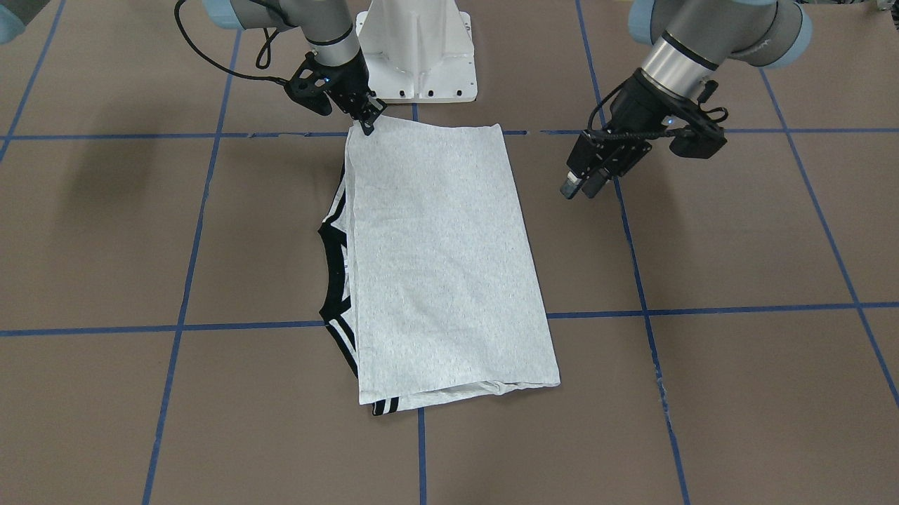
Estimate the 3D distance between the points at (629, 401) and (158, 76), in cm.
112.3
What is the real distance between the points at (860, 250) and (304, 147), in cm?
109.7
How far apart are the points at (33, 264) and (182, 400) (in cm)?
38.2
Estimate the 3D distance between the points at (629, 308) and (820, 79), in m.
0.786
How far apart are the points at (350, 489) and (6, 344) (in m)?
0.606
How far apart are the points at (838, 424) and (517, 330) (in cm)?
54.0
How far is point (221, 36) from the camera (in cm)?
108.3
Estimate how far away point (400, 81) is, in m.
1.031
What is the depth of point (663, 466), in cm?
74.9
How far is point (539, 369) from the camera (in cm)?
79.2
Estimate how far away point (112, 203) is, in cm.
89.8
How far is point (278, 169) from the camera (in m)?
0.951
